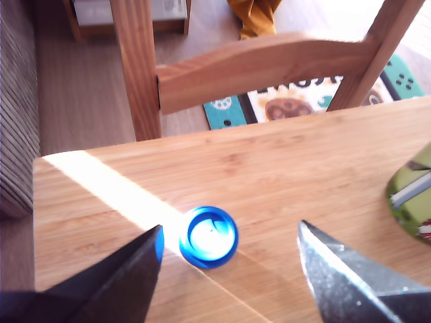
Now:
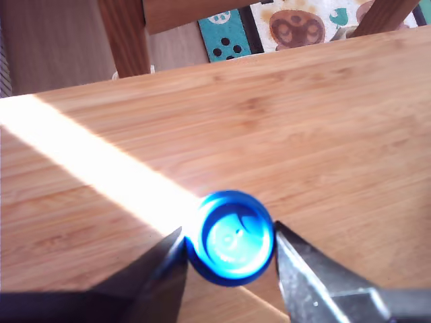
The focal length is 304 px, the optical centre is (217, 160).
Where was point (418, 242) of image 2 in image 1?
hidden
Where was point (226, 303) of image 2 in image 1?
[210, 298]
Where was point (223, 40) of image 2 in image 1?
[225, 121]
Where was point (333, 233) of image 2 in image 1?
[292, 250]
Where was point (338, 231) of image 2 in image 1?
[297, 249]
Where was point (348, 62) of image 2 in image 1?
[301, 131]
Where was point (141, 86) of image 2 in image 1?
[155, 145]
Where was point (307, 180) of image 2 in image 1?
[272, 210]
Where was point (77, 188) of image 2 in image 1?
[107, 212]
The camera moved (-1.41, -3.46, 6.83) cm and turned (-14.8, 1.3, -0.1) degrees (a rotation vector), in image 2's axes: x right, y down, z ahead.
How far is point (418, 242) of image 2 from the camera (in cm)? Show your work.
In image 1: hidden, so can't triangulate
Depth ≈ 18.2 cm
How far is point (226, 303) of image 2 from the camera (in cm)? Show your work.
In image 1: (210, 298)
Lens distortion: small
Corrected for the turn = (210, 298) rotated by (14.8, -1.3, 0.1) degrees = (204, 212)
Shift in y = 212 − 303 = -91 px
Pixels from centre = 212 − 160 = 52 px
Depth = (focal length × move down − pixels from centre × move ahead) / shift = (304 × (-3.46) − 52 × 6.83) / (-91) = (-1051.84 − 355.16) / (-91) = -1407 / (-91) = 15.5 cm
